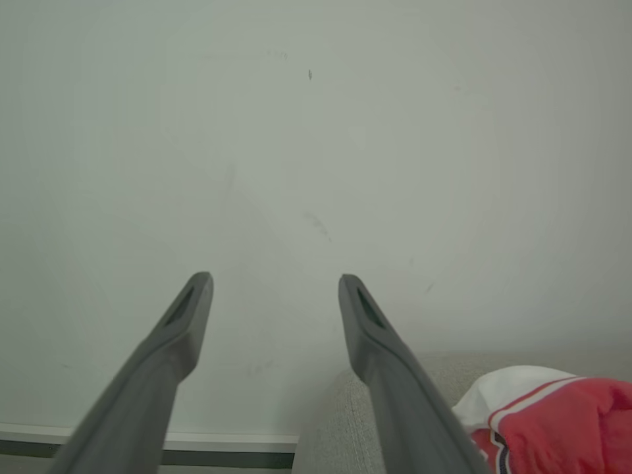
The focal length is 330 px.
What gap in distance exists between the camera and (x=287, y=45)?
1.113 feet

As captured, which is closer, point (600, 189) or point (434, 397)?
point (434, 397)

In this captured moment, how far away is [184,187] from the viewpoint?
36.6 cm

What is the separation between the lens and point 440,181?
40.3 centimetres

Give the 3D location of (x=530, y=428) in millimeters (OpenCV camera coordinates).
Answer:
(104, 93, 156)

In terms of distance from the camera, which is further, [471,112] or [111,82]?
[471,112]

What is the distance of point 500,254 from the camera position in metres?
0.442

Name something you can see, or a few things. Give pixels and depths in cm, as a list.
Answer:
- seat [334, 421]: 27.0 cm

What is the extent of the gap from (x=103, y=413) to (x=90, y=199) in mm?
386

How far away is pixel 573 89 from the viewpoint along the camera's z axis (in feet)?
1.275

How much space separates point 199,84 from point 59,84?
149mm

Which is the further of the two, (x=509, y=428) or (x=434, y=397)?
(x=509, y=428)

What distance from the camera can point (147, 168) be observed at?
0.354 meters

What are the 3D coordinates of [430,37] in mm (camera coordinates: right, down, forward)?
(117, -205, 356)

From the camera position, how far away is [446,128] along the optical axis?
38.6 centimetres

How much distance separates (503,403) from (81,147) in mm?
447

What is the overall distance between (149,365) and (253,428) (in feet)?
1.682

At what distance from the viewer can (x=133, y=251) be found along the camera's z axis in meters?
0.379
